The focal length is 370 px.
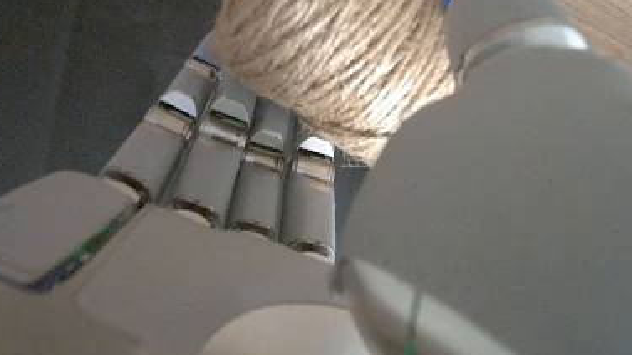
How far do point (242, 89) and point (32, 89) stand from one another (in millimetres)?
402

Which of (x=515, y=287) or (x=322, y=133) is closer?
(x=515, y=287)

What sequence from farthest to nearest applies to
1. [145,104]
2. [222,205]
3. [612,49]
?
[612,49] → [145,104] → [222,205]

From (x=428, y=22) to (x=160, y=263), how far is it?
0.284 feet

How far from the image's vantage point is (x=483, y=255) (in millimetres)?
51

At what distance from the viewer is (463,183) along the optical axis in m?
0.06

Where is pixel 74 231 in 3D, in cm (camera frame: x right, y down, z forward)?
(-4.2, 0.9, 6.2)

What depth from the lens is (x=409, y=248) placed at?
0.06 metres

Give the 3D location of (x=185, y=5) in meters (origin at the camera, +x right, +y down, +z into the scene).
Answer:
(-0.159, -0.192, 0.422)

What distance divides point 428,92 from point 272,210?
0.06m

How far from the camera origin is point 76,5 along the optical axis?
1.276 feet

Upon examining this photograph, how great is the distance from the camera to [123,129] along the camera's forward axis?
41.3 cm

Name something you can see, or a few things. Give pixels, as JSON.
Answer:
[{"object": "spool", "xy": [341, 2]}]

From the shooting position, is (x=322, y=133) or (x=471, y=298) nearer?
(x=471, y=298)

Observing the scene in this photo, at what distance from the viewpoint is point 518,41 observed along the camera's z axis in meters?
0.07

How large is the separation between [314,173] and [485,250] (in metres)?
0.07

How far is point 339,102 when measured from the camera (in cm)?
11.3

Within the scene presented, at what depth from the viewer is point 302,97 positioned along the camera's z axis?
11.3cm
